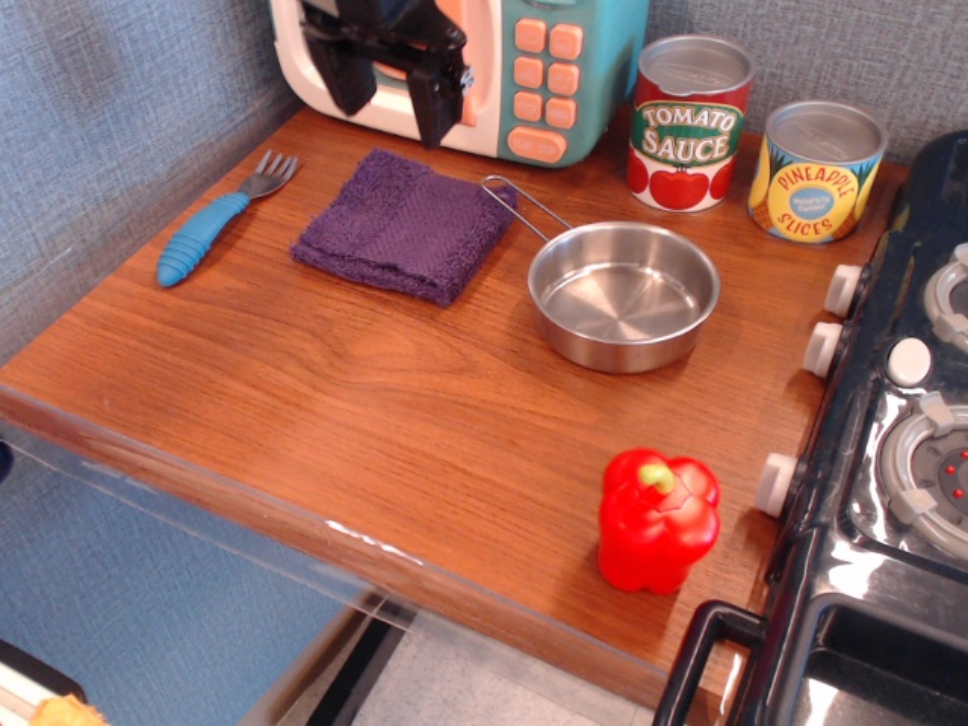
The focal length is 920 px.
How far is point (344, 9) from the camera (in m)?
0.43
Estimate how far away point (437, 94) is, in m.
0.44
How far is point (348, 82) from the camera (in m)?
0.48
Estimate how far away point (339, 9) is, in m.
0.43
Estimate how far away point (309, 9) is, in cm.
46.2
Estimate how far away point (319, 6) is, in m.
0.44
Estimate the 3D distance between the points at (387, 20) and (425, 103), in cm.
4.1
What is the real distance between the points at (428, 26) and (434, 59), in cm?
1.5
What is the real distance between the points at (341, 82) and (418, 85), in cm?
6.3
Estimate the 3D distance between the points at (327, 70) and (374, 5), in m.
0.07
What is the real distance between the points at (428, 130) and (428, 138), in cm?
0.6
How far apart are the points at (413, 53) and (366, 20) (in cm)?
2.9
